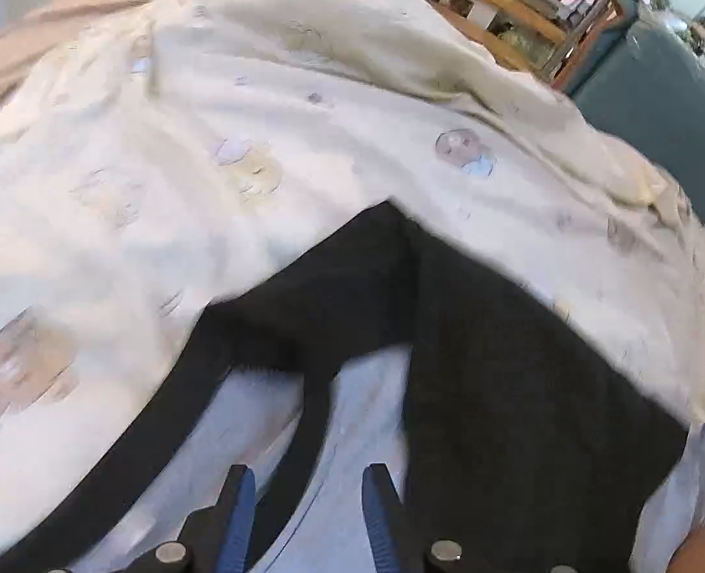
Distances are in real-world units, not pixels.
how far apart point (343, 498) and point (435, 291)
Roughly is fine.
147 millimetres
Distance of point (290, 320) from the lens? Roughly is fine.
213 millimetres
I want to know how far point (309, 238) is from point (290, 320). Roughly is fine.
64 millimetres
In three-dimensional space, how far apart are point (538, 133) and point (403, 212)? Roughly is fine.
246 millimetres
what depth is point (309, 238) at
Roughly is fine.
253 millimetres
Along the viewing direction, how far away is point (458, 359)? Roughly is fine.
251 millimetres
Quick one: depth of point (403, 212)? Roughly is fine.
293 millimetres
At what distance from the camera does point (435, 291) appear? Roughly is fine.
268 millimetres
